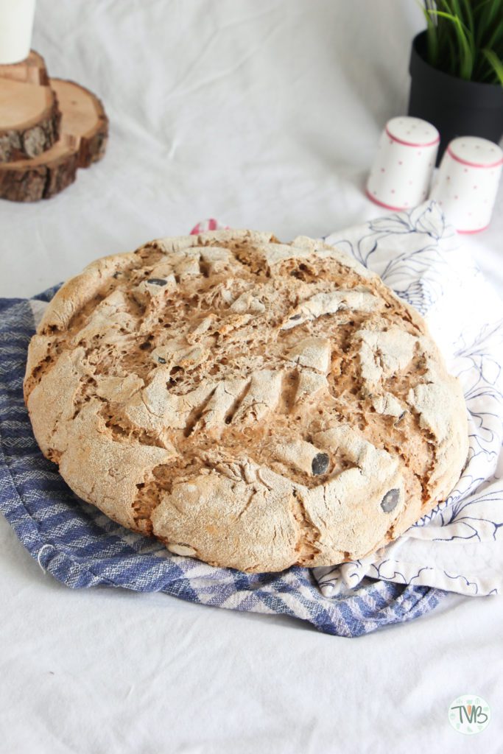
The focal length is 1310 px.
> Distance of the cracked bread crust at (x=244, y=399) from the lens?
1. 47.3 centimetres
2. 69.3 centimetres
2
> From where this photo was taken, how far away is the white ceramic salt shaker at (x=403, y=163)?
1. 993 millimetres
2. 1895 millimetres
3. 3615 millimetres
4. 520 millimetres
1
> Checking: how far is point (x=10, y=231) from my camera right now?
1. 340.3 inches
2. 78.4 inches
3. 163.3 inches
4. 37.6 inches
4
